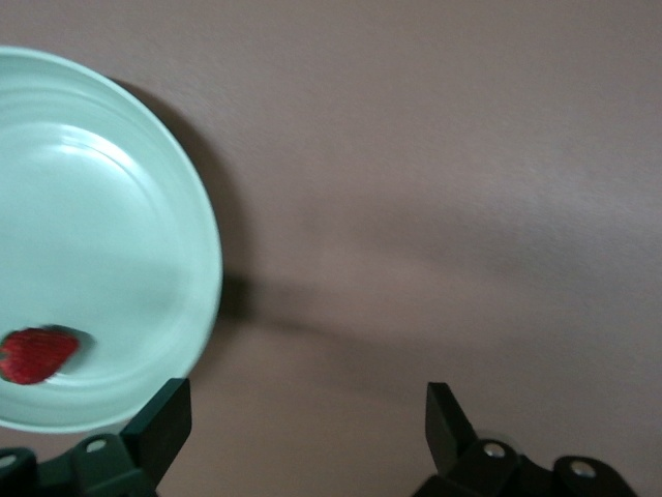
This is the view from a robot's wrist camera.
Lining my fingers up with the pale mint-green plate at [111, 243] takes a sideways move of 11 cm to the left.
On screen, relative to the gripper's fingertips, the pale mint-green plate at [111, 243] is higher.
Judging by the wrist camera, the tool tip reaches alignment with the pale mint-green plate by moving up.
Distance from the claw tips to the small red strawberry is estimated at 16 cm.
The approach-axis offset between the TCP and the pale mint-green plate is 6 cm.
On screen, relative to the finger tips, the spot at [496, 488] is lower.
